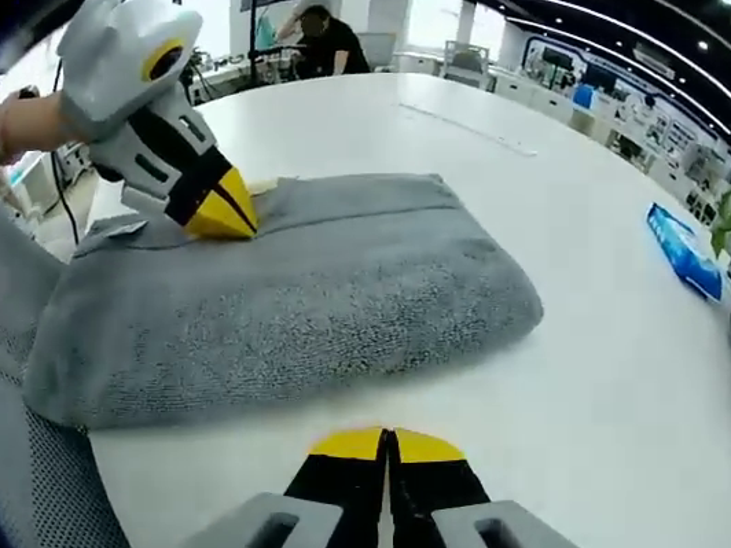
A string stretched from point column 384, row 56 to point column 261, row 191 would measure 227.7 centimetres.
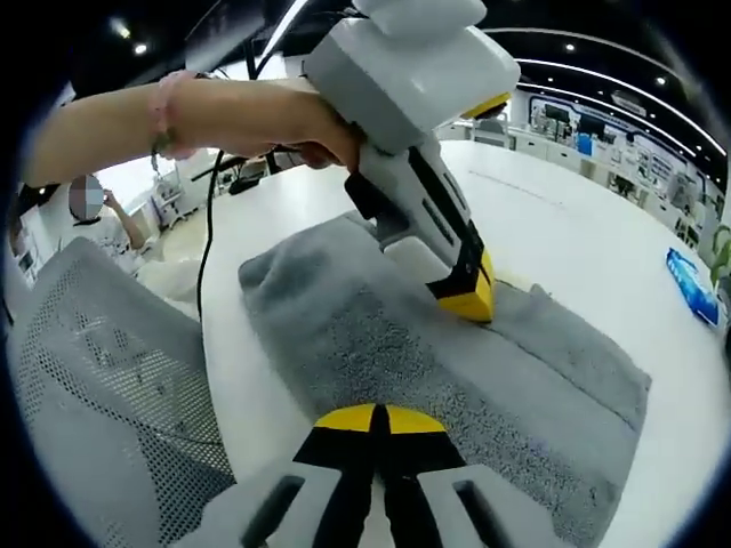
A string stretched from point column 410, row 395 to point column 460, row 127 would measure 306.6 centimetres.
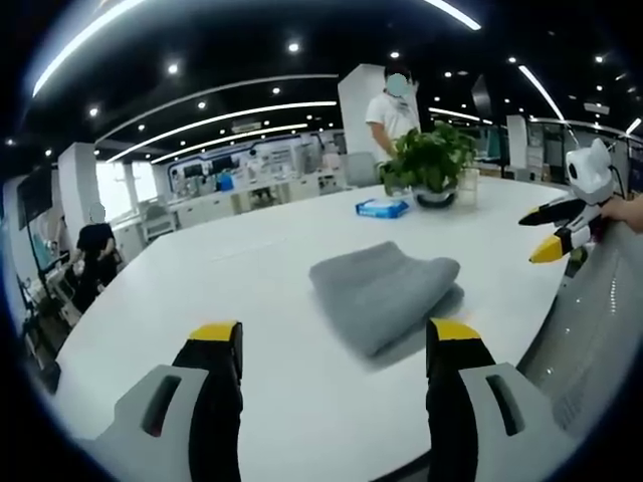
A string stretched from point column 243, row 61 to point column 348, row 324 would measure 387.8 centimetres.
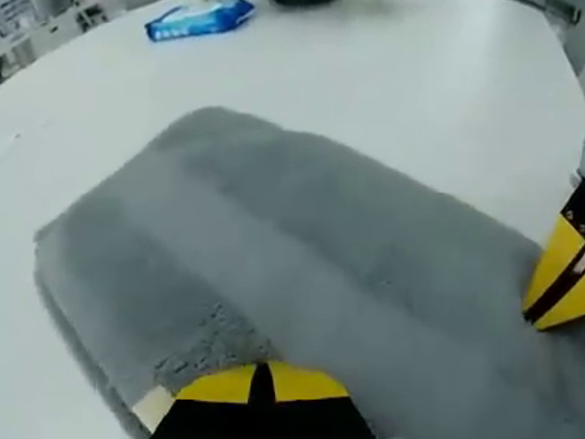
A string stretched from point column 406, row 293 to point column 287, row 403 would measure 7.7 centimetres.
